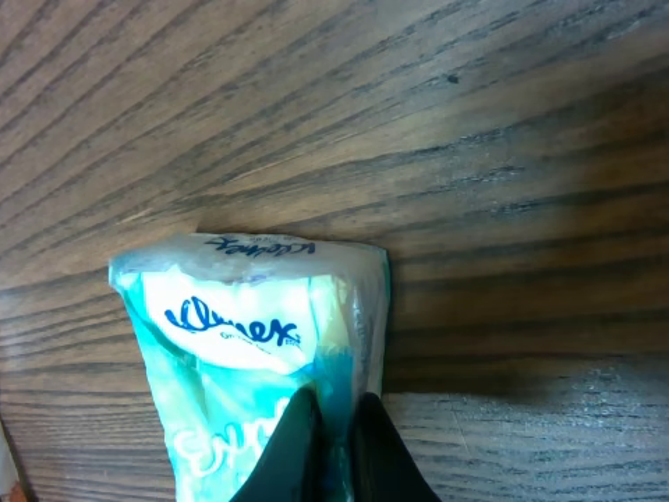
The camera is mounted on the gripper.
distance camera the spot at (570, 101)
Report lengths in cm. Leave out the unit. 7.1
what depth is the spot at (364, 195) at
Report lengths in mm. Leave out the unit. 92
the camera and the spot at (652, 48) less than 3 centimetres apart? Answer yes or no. no
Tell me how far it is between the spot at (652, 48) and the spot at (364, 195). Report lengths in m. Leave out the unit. 0.053
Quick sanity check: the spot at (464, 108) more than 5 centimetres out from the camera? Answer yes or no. yes
